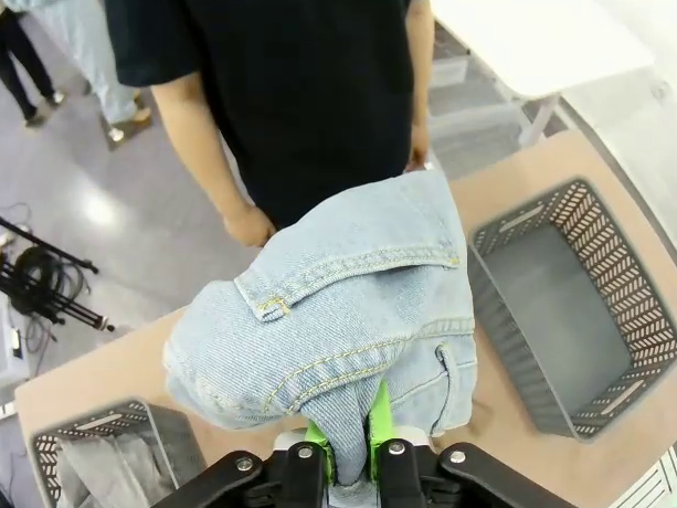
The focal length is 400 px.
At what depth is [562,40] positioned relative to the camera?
770 millimetres

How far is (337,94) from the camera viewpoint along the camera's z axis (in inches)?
18.28

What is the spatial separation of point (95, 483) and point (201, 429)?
0.579ft

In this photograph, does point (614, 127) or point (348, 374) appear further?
point (614, 127)

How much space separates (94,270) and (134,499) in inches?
57.07

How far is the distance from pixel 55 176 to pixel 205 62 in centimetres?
205.9

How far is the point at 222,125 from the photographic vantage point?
49.6 centimetres

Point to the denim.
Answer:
[335,309]

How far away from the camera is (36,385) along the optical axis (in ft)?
1.764

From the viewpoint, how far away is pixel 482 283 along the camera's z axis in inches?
18.56

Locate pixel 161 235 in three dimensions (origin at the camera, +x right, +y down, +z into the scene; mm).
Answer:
(-771, -80, 1633)

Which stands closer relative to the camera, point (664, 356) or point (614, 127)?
point (664, 356)

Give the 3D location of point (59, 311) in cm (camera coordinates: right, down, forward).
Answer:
(-128.0, 26.4, 150.9)

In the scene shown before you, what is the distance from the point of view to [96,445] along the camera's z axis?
410 millimetres

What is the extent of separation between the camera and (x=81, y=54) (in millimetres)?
1337

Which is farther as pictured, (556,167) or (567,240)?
(556,167)

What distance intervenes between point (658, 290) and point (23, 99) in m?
3.061

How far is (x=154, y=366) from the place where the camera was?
1.795ft
